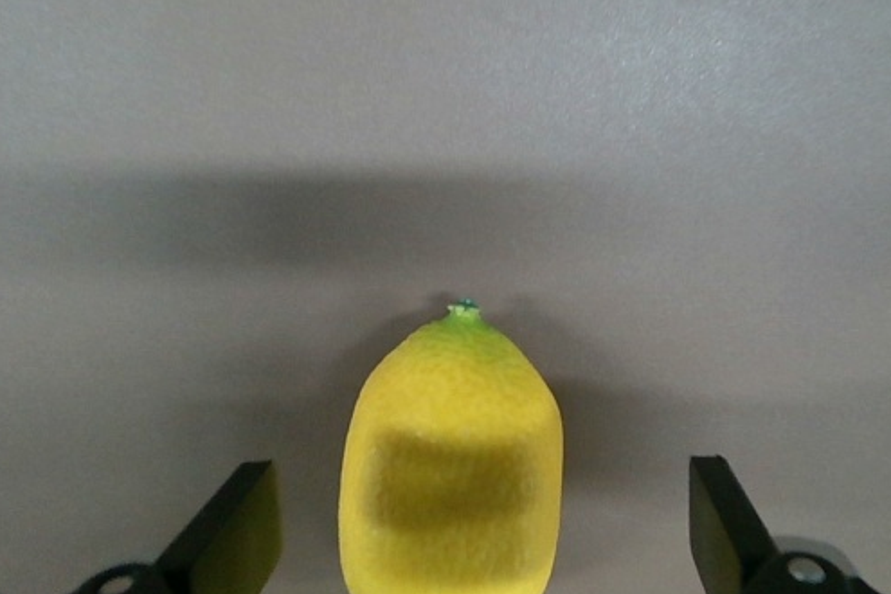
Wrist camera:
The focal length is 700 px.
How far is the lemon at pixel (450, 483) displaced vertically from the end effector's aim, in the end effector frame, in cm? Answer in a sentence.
In the eye-in-hand camera, the up/down gap between the gripper's aim and the lemon at pixel (450, 483) is 0.4 centimetres down.

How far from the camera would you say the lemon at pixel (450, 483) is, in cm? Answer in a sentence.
The distance from the camera to the lemon at pixel (450, 483) comes out to 16.6 centimetres.

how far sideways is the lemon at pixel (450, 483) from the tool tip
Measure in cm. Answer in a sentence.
Centering the tool tip on the lemon at pixel (450, 483) calls for a sideways translation of 0.8 centimetres left.

